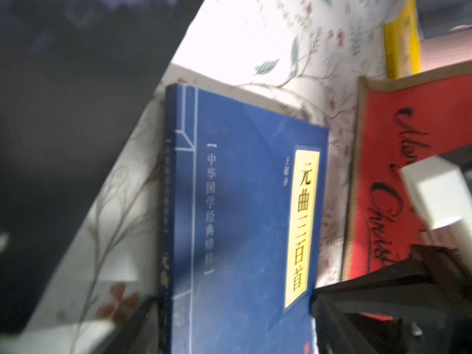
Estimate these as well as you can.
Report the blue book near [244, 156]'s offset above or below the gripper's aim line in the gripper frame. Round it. Up: 0.04 metres
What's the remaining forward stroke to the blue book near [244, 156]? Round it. 0.04 metres
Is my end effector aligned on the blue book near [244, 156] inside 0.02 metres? No
